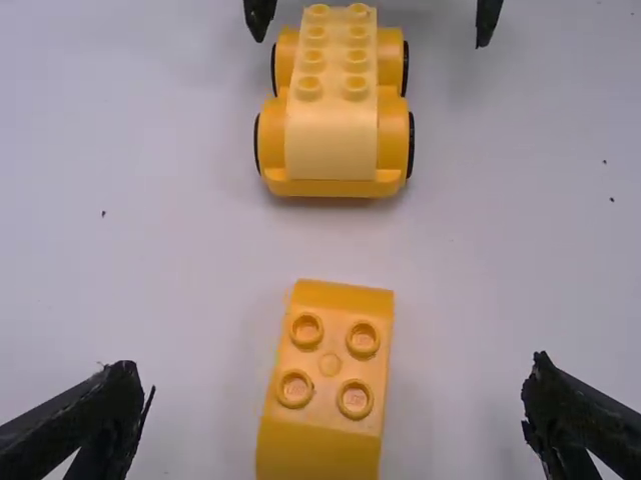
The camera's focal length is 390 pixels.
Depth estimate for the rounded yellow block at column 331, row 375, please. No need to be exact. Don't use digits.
One hundred one millimetres.

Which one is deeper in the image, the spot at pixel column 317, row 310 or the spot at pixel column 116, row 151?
The spot at pixel column 116, row 151.

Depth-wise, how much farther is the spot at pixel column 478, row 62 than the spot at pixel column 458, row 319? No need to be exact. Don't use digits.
Seventy-three millimetres.

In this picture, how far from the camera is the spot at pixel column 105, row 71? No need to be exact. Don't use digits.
Two hundred sixteen millimetres.

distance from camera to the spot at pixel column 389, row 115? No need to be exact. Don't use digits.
One hundred thirty-nine millimetres.

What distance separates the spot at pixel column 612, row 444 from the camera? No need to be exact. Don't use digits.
Sixty-seven millimetres.

